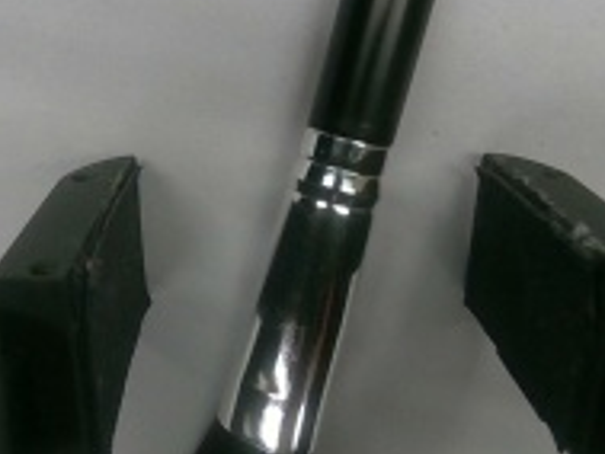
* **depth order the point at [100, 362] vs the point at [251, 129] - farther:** The point at [251, 129].
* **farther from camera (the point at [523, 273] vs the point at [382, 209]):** The point at [382, 209].
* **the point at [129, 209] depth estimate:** 9 cm.
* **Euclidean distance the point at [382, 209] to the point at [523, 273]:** 3 cm.
